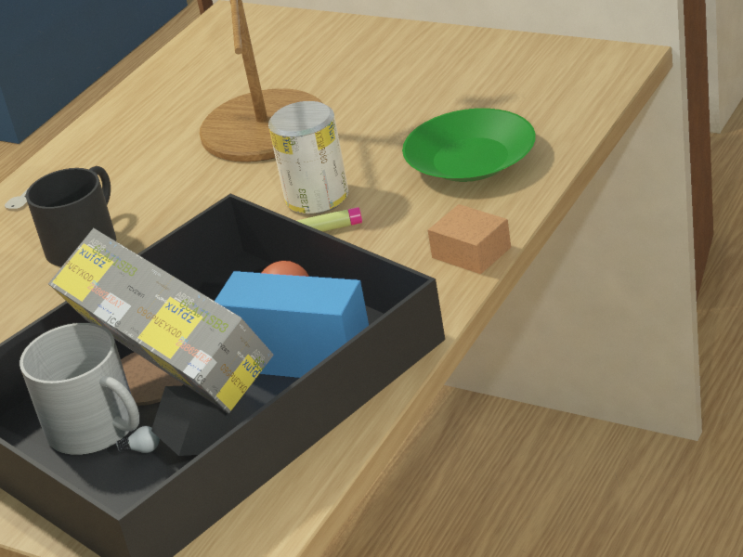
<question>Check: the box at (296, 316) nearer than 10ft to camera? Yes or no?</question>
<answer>Yes</answer>
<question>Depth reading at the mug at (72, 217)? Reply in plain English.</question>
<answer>Maybe 5.8ft.</answer>
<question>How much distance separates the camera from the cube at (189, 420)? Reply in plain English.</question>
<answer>I'd estimate 4.7ft.</answer>
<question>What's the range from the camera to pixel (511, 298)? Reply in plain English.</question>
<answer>Its depth is about 7.8ft.</answer>
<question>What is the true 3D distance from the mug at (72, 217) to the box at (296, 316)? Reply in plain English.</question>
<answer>They're about 1.2ft apart.</answer>
